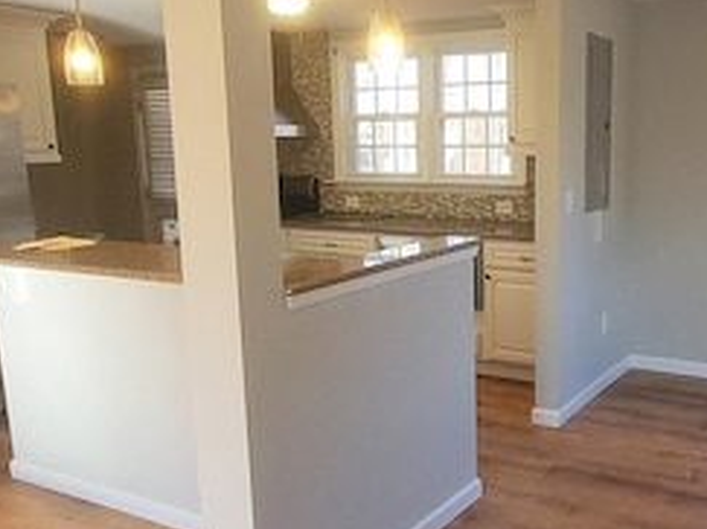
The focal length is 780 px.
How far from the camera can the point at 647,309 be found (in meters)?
4.40

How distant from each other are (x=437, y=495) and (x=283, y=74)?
3.57m

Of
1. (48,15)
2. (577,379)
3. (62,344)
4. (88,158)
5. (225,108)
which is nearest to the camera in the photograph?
(225,108)

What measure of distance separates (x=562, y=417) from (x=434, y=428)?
47.4 inches

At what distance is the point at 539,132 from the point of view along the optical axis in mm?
3555

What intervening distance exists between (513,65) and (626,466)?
7.85 feet

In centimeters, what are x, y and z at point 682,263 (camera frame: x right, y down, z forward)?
(189, -1, 422)

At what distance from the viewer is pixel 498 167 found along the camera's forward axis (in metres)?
4.88

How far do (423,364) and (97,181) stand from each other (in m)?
4.10

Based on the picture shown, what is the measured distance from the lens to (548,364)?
375 cm

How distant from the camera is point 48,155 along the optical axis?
205 inches

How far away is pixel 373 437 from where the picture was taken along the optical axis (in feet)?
8.36

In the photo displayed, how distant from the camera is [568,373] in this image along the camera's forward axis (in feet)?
12.5

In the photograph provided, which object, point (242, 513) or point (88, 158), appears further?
point (88, 158)

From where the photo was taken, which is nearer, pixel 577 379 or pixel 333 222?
pixel 577 379

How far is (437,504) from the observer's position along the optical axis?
286 cm

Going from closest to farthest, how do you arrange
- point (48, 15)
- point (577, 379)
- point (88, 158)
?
1. point (577, 379)
2. point (48, 15)
3. point (88, 158)

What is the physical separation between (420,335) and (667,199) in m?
2.24

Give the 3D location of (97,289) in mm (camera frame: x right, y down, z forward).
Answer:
(-872, 89, 3079)

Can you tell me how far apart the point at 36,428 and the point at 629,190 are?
3.12m

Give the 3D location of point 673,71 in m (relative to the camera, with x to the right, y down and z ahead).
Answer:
(1.77, -1.07, 4.06)

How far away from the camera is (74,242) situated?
3482 mm

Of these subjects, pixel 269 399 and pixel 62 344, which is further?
pixel 62 344
